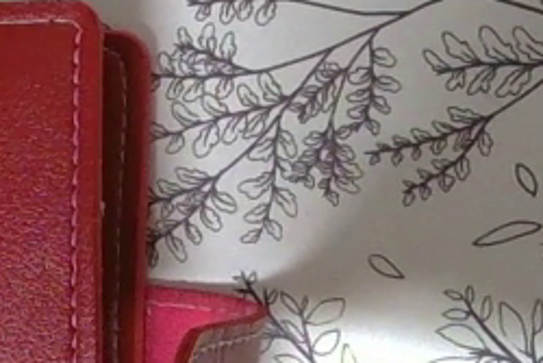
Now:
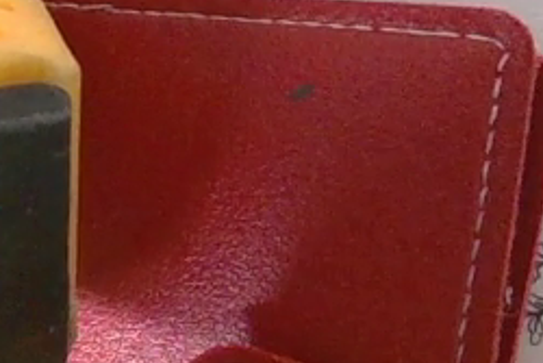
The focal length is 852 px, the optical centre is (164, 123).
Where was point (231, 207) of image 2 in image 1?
out of view
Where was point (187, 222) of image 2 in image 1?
out of view
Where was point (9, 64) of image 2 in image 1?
out of view
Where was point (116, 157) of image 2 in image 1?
out of view
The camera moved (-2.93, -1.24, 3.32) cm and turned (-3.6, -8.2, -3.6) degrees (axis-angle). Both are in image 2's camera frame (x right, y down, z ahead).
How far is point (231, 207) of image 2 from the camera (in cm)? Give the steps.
In image 1: out of view, so can't triangulate
Estimated depth ≈ 10.0 cm
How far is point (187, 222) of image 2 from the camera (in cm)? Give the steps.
In image 1: out of view, so can't triangulate
Estimated depth ≈ 10.3 cm
